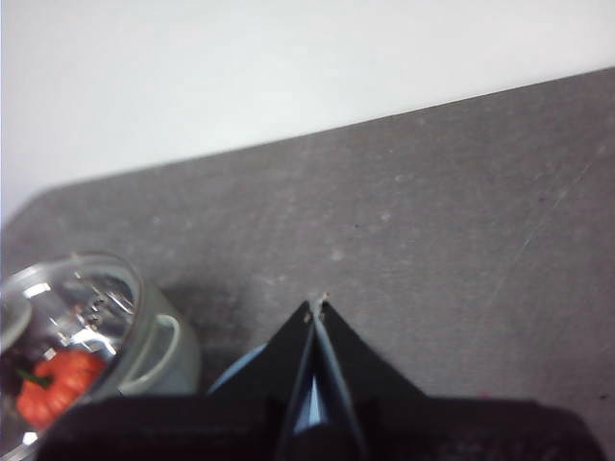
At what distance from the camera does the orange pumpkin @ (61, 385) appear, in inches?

Roughly 15.0 in.

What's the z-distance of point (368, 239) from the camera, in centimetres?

Close to 55.0 cm.

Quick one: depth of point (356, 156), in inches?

Around 27.6 in.

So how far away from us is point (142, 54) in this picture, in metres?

0.762 m or so.

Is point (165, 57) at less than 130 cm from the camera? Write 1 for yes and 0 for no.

1

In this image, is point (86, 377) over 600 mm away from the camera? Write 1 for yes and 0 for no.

0

